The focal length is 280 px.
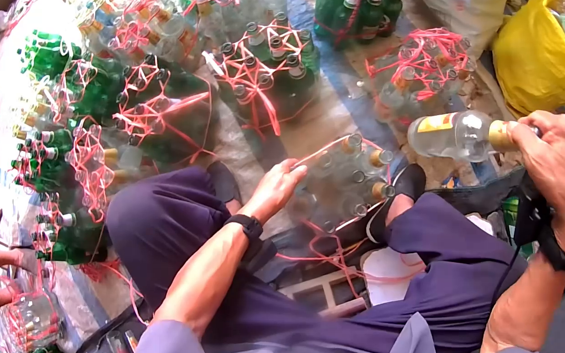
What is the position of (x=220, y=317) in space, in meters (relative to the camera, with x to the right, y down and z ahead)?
(-0.105, 0.224, 0.406)

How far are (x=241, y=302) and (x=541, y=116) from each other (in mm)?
483

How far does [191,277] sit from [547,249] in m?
0.413

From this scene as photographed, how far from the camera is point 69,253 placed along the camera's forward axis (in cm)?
68.0

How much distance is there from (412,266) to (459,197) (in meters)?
0.253

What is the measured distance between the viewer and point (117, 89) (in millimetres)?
672

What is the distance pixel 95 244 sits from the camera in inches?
29.24

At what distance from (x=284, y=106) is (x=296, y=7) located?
1.288 ft

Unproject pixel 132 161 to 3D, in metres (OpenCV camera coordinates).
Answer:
(-0.423, -0.049, 0.708)

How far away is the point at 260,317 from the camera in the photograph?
1.412 ft

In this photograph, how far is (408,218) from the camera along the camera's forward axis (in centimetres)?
58.9

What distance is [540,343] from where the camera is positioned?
181mm

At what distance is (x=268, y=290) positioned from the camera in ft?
1.480

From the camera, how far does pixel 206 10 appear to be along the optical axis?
1.999ft

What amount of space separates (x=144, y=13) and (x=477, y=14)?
967 millimetres

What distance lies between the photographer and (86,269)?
0.815 m

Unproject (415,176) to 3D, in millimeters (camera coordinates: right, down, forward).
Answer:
(376, -6, 733)

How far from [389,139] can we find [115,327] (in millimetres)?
1138
